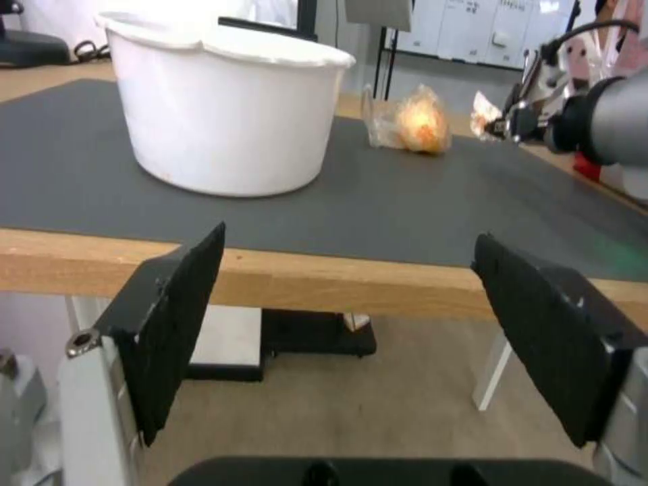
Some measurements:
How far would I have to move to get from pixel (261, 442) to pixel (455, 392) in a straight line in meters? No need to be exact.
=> 0.74
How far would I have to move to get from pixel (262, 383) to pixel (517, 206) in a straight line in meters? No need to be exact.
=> 0.98
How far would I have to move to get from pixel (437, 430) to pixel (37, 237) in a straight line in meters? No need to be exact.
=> 1.18
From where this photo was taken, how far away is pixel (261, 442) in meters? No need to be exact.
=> 1.00
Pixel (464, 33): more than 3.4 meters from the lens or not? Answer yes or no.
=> no
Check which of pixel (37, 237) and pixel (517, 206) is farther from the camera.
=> pixel (517, 206)
